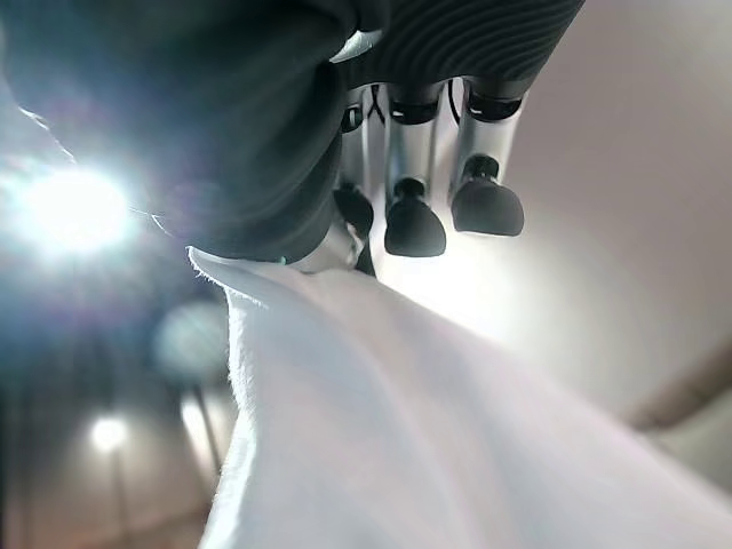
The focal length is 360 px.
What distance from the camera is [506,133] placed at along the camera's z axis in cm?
10.2

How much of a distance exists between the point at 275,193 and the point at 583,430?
0.090m

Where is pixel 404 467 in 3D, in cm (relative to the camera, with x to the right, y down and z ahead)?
(1.2, 3.8, 7.9)

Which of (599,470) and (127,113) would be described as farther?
(599,470)

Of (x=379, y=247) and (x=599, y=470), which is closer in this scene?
(x=599, y=470)

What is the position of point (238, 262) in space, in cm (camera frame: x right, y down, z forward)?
(-2.9, -0.8, 9.4)

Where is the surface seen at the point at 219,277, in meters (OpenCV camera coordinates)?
(-0.034, -0.004, 0.094)

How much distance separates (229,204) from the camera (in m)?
0.072

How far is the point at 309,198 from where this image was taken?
0.268 ft

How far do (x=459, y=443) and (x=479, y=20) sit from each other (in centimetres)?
8.7

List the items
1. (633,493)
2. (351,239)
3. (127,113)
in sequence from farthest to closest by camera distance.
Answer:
1. (351,239)
2. (633,493)
3. (127,113)

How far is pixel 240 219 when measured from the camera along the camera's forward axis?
76 millimetres

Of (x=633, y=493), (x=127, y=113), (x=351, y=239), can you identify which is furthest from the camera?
(x=351, y=239)

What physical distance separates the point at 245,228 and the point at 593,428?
0.096 meters

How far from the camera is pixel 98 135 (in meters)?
0.060

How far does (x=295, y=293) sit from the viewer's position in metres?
0.095

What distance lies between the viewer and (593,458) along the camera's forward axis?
8.2 cm

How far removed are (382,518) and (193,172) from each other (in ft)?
0.250

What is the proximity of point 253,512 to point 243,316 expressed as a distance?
0.146ft

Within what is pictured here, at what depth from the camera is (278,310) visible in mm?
91

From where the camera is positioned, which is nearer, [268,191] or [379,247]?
[268,191]

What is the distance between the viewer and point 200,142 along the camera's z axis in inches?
2.39

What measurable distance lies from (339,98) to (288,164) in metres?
0.017
